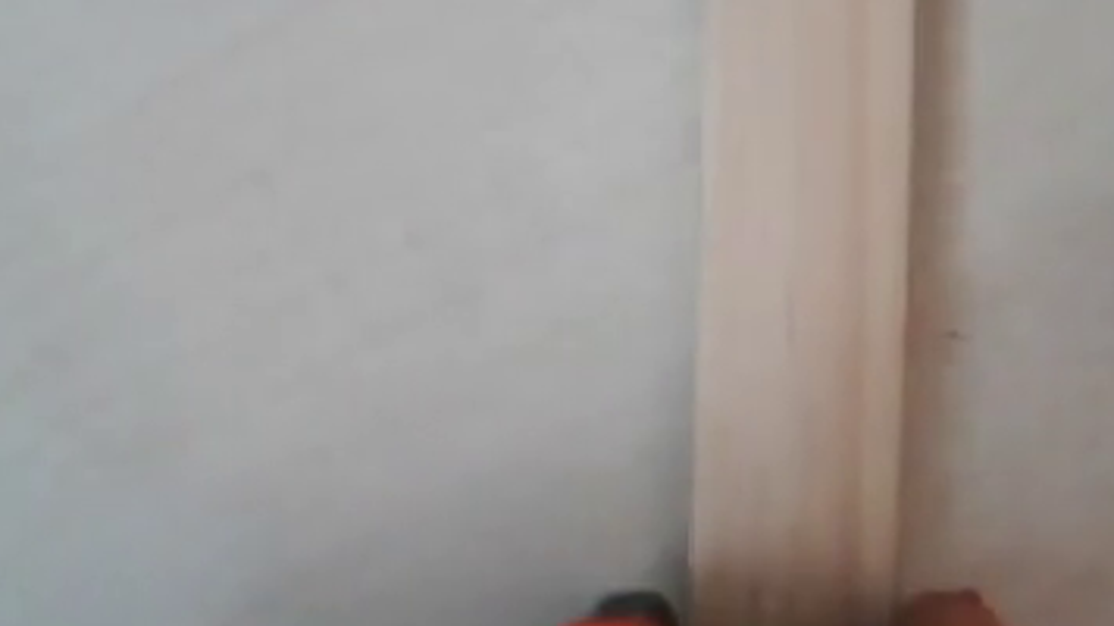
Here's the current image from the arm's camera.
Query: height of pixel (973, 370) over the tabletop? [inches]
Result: 0.0
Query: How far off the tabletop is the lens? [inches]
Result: 5.3
